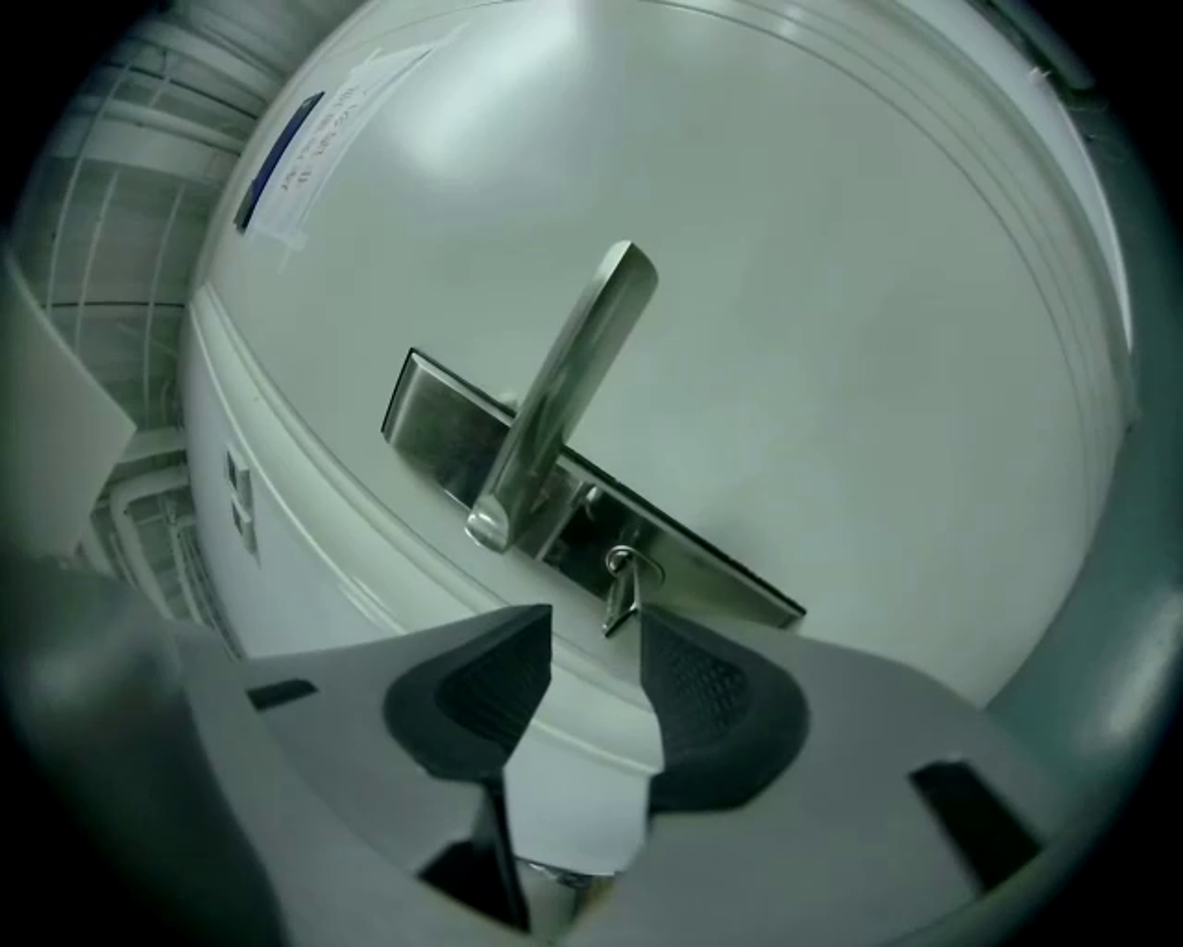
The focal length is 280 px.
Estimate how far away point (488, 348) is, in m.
0.158
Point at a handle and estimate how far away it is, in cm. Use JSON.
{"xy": [618, 295], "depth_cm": 8.2}
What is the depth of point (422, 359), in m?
0.161
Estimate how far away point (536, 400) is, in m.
0.094
